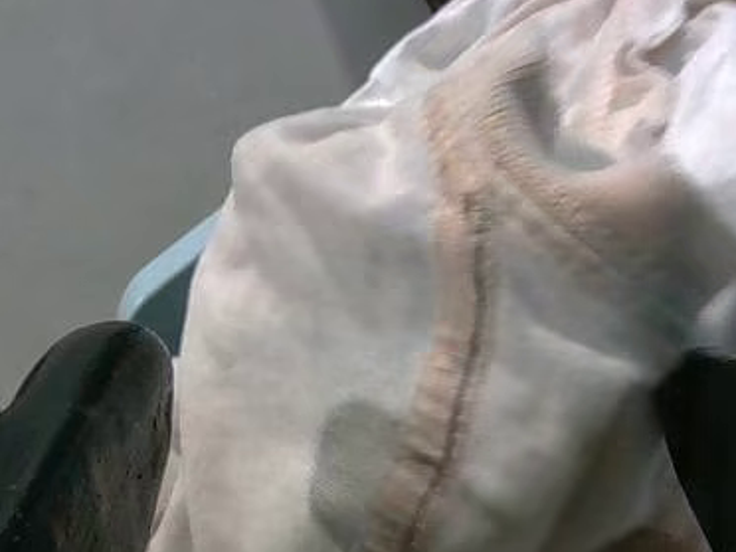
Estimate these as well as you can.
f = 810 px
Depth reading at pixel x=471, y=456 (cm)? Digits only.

9.0

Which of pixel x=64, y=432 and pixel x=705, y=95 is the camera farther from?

pixel x=705, y=95

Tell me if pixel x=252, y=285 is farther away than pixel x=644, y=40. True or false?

False.

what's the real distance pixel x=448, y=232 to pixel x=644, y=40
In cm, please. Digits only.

10.6

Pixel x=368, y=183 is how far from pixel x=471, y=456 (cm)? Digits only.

3.8

